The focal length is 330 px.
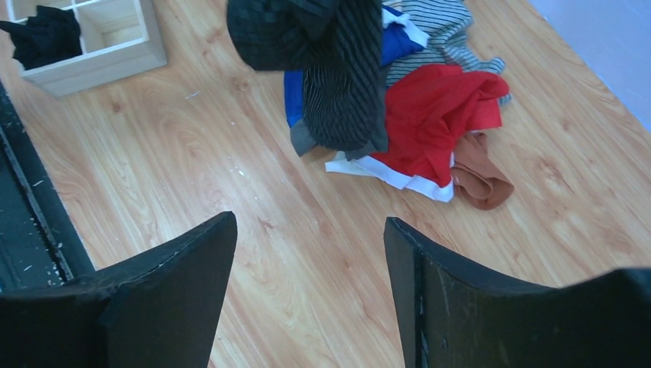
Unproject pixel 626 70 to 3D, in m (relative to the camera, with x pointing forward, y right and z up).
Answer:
(0.432, 0.402, 0.147)

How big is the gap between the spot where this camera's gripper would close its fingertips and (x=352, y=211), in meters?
0.272

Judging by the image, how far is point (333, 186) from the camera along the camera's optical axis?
424mm

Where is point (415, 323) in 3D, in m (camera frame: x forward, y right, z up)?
(0.096, 0.027, -0.042)

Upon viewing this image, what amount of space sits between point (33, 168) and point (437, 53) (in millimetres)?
563

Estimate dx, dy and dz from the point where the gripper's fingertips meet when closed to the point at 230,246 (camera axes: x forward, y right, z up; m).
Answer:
(-0.009, -0.033, -0.010)

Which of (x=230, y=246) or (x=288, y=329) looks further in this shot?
(x=288, y=329)

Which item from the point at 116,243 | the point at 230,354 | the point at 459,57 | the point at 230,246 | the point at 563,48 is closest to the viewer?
the point at 230,246

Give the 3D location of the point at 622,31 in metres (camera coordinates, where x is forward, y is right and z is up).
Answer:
(0.412, 0.378, 0.191)

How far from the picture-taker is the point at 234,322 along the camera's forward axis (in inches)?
15.21

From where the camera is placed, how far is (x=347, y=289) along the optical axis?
396 millimetres

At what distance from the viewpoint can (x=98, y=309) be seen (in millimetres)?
60

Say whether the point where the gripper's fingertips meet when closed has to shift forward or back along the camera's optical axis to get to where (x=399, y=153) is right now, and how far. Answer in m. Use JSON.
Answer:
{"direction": "forward", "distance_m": 0.231}

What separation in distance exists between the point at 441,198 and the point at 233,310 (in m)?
0.277

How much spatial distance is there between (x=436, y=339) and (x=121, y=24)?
1.833ft

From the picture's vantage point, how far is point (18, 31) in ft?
1.262

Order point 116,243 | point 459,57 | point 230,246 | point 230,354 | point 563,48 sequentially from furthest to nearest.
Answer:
point 563,48, point 459,57, point 116,243, point 230,354, point 230,246

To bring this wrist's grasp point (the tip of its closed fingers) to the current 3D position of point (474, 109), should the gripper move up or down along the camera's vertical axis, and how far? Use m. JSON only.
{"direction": "up", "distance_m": 0.105}

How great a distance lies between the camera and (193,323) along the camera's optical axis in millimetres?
101

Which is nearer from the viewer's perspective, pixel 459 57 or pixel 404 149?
pixel 404 149

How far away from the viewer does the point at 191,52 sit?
1.526 ft

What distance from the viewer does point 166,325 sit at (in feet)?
0.278

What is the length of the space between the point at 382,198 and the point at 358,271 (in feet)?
0.312

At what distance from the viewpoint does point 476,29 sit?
47.8 cm

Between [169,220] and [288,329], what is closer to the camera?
[288,329]

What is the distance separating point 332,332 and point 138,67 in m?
0.428

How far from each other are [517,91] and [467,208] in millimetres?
187
